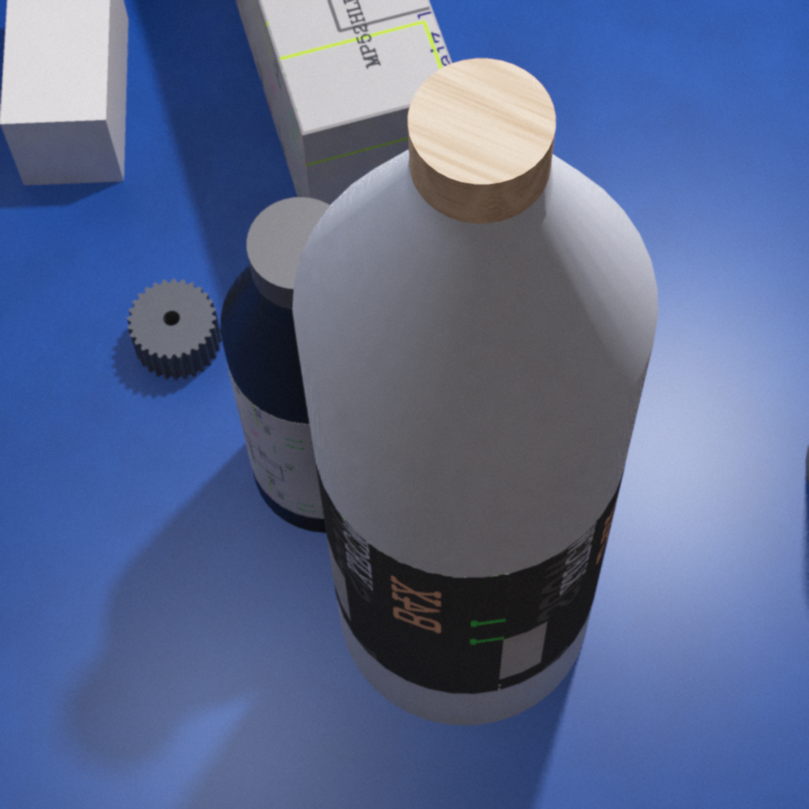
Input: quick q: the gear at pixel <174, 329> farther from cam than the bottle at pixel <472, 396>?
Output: yes
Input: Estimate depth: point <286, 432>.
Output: The camera is 23.7 inches from point <286, 432>.
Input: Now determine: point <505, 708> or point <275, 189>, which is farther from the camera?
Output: Point <275, 189> is deeper.
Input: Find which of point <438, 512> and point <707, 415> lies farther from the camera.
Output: The more distant is point <707, 415>.
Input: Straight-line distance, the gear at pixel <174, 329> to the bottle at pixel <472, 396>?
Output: Best guess: 11.3 inches.
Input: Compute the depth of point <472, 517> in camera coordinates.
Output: Its depth is about 18.5 inches.
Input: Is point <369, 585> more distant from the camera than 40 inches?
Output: no
